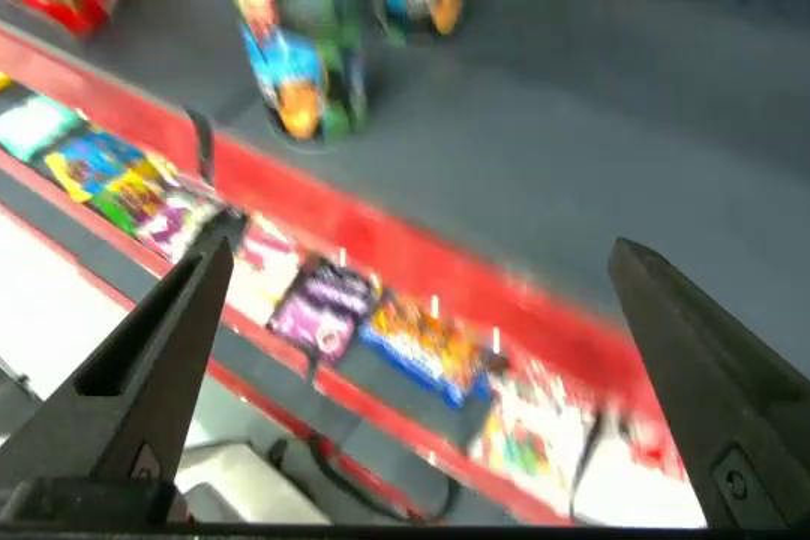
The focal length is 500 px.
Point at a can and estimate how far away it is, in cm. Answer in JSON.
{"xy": [300, 32], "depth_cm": 23.6}
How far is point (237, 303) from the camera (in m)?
0.723
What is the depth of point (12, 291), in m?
1.278
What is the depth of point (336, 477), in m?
1.005
